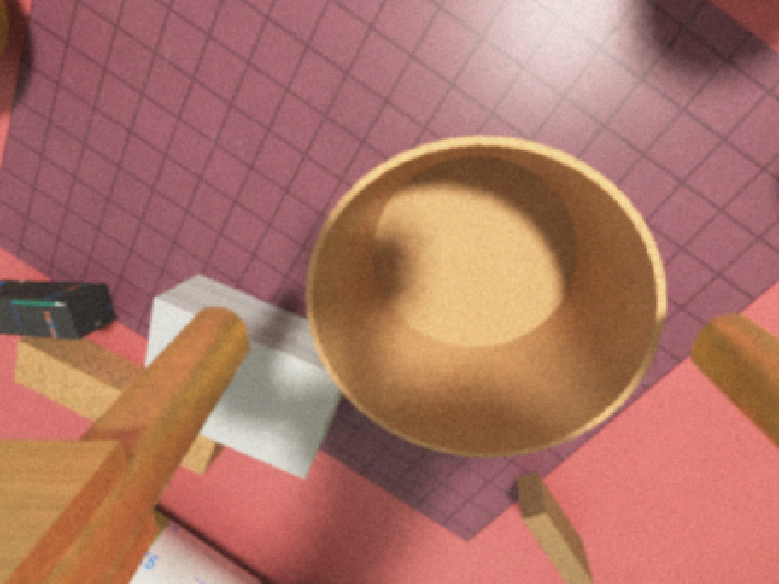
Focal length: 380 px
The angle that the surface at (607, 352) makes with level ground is 87 degrees.
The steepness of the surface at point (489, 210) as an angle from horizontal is 0 degrees.
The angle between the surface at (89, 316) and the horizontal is 90 degrees.
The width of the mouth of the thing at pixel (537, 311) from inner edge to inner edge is 10.0 cm.
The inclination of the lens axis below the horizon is 64 degrees.
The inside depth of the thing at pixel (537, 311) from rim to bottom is 5.7 cm.
